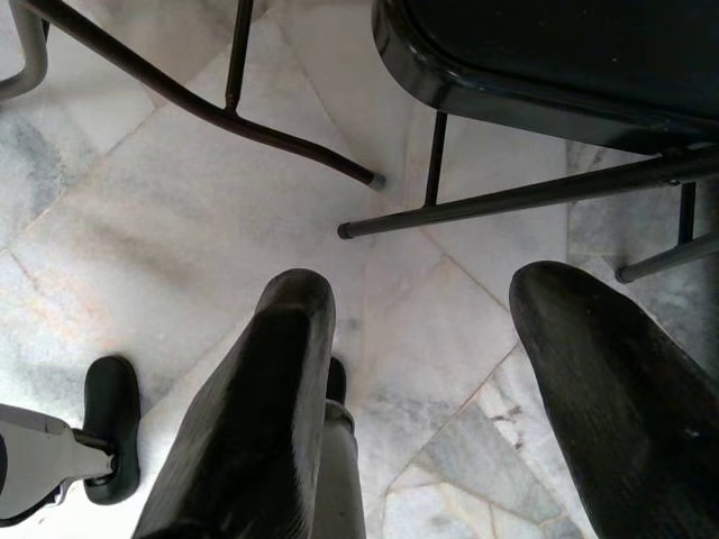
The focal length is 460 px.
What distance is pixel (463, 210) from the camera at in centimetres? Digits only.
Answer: 48.7
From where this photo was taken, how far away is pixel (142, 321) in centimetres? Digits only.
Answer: 65.3
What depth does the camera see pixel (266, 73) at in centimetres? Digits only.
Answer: 70.6
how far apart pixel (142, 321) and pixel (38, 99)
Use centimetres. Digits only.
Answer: 37.9
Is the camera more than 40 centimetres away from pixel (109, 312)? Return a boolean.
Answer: true
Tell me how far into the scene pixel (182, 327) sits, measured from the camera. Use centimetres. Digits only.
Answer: 65.3
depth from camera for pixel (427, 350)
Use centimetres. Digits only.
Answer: 66.6
